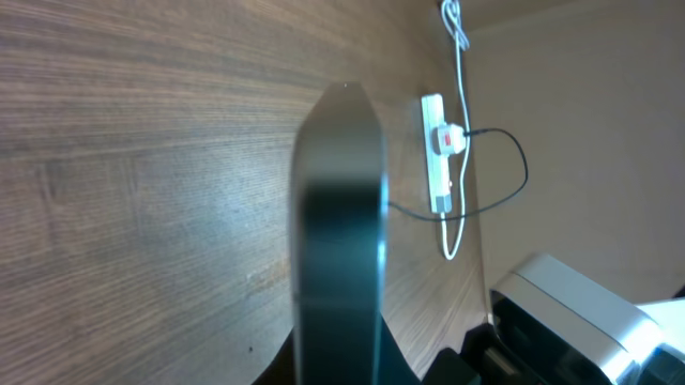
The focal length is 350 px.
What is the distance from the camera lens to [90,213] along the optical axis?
16.4cm

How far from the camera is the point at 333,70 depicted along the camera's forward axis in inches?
14.07

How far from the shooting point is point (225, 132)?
0.772 feet

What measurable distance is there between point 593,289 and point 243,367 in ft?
0.70

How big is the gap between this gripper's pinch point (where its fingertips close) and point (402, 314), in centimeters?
40.3

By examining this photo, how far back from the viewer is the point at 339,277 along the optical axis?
2.08 inches

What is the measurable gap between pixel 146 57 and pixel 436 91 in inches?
22.06

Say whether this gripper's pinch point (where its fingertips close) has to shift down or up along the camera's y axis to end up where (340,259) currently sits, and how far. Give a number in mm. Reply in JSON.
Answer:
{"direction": "up", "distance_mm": 24}

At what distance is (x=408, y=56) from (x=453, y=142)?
154 mm

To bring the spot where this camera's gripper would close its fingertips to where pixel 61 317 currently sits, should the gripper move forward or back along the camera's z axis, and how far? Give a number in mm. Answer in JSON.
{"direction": "forward", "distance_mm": 57}

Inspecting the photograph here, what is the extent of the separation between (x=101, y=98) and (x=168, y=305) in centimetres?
11.5

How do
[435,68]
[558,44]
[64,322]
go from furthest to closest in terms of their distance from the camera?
[558,44]
[435,68]
[64,322]

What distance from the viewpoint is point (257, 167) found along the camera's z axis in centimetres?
25.8

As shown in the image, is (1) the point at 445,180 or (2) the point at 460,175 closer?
(1) the point at 445,180

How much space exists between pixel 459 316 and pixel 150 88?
2.301 ft

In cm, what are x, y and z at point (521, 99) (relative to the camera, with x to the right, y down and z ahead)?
(43.7, -23.0, 84.4)

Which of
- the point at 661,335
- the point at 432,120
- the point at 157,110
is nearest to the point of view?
the point at 661,335

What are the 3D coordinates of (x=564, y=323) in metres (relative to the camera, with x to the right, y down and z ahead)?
(0.069, 0.040, 0.107)

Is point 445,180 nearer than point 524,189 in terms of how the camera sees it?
Yes

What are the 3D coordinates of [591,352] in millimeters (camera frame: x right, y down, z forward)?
(72, 46, 99)

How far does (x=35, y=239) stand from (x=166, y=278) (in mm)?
63

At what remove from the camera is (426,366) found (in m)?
0.53

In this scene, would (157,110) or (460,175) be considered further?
(460,175)

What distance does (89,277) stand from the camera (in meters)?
0.16

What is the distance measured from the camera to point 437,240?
0.61 metres

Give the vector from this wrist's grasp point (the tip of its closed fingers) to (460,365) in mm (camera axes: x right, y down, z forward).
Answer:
(53, 42, 57)

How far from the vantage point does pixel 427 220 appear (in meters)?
0.57
